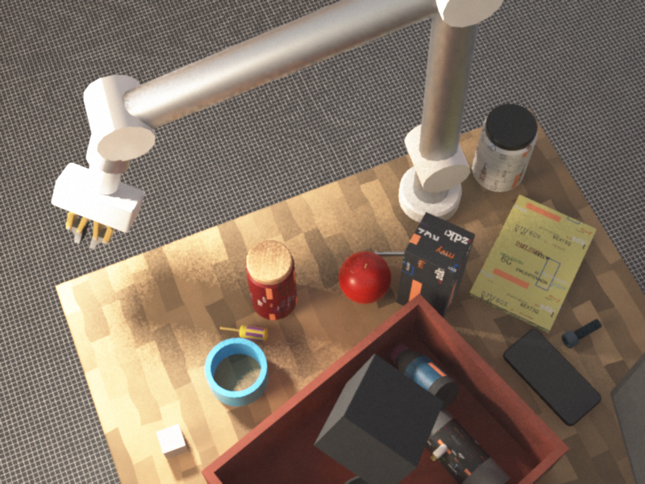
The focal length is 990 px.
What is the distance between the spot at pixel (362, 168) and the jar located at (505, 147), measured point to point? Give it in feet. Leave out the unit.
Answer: 3.8
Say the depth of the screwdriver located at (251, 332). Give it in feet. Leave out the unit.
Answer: 5.0
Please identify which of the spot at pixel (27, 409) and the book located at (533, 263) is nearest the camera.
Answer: book located at (533, 263)
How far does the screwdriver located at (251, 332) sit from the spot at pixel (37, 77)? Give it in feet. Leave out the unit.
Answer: 5.2
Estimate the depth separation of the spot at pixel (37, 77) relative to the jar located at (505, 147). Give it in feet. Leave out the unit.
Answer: 4.2
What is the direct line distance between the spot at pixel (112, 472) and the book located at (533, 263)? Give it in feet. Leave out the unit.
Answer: 4.0
